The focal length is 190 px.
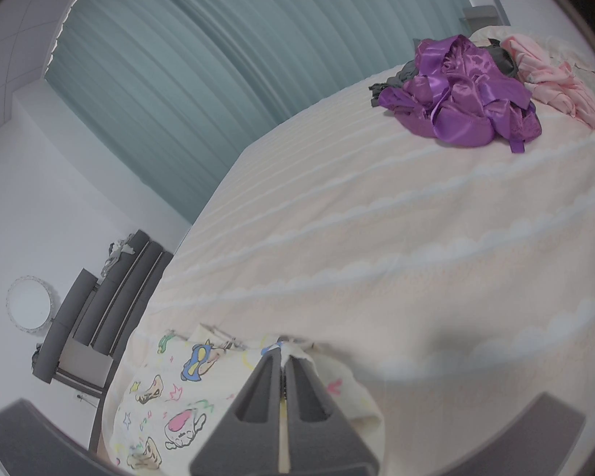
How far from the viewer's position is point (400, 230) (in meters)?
0.157

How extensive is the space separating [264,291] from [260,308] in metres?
0.020

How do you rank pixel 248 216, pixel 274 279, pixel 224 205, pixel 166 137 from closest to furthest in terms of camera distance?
pixel 274 279 → pixel 248 216 → pixel 224 205 → pixel 166 137

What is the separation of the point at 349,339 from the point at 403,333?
0.037m

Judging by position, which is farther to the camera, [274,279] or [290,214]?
[290,214]

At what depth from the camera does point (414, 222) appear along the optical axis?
0.505 feet

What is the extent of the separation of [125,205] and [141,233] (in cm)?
33.1

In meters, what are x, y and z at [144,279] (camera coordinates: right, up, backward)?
(-1.429, -0.371, -1.388)

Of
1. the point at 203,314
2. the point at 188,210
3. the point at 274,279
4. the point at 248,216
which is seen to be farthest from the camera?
the point at 188,210

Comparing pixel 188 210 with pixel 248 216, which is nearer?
pixel 248 216

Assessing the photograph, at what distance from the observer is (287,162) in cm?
44.5

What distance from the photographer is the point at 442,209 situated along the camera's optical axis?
14.6 cm

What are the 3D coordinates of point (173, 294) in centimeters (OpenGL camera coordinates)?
(-25.4, -11.5, -32.7)

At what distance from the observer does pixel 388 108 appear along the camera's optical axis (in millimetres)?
316

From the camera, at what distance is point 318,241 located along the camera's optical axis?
0.672 ft

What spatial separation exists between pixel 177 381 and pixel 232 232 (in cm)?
27.1

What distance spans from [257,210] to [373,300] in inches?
10.89

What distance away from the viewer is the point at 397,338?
4.10 inches

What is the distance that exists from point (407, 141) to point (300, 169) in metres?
0.200

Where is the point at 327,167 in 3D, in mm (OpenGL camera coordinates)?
(51, 119, -311)

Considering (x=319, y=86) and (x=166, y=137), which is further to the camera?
(x=166, y=137)

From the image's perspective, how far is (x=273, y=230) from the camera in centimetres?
27.0

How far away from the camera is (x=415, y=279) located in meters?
0.123
